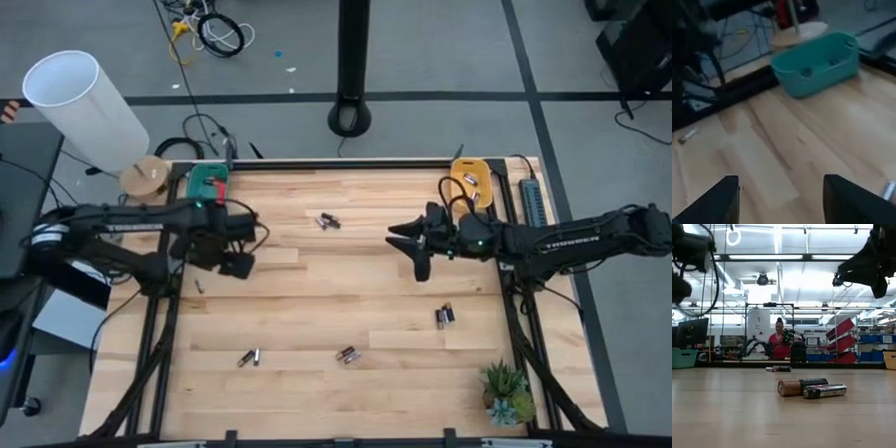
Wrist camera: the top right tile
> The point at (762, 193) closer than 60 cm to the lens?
yep
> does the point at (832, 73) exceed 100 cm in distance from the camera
nope
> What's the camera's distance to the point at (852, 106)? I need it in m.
0.55 m
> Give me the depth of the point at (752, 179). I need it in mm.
454 mm
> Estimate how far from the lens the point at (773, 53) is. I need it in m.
0.83 m
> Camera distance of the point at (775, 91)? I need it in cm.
67 cm
